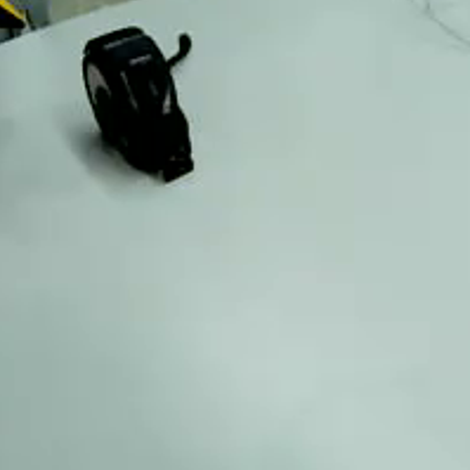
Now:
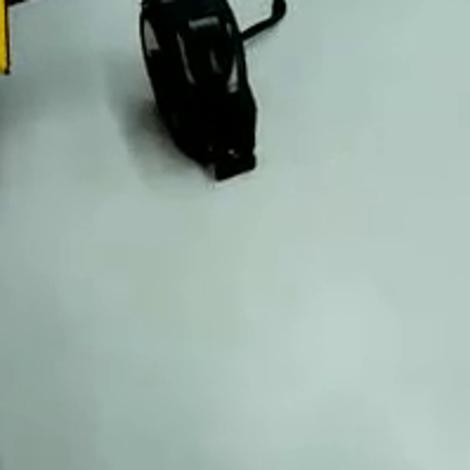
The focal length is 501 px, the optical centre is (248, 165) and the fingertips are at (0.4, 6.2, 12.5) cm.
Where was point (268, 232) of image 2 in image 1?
[211, 229]
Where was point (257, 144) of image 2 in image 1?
[192, 150]
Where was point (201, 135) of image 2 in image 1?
[147, 150]
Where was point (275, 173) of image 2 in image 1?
[209, 173]
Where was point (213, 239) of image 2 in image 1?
[165, 241]
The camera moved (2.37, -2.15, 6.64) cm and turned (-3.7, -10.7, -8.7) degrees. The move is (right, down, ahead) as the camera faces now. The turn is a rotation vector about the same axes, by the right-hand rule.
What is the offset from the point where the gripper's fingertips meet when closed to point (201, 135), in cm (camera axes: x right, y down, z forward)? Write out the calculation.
In image 1: (147, 150)
Lens distortion: small
Without the rotation = (147, 150) rotated by (3.7, 10.7, 8.7) degrees = (247, 110)
Disparity in x = 247 - 201 = 46 px
Pixels from centre = 247 - 248 = -1 px
Depth = (focal length · move right - pixels from centre · move ahead) / disparity = (501 · 2.37 - (-1) · 6.64) / 46 = (1187.37 - (-6.64)) / 46 = 1194.01 / 46 = 26.0 cm
Right of the camera = (x - centre x) · depth / focal length = (201 - 248) · 26.0 / 501 = -2.4 cm
Down from the camera = (y - centre y) · depth / focal length = (135 - 165) · 26.0 / 501 = -1.6 cm
From the fingertips = (right, down, depth) - fingertips = (-2.4, -1.6, 26.0) - (0.4, 6.2, 12.5) = (-2.8, -7.8, 13.5) cm
Between the fingers? no
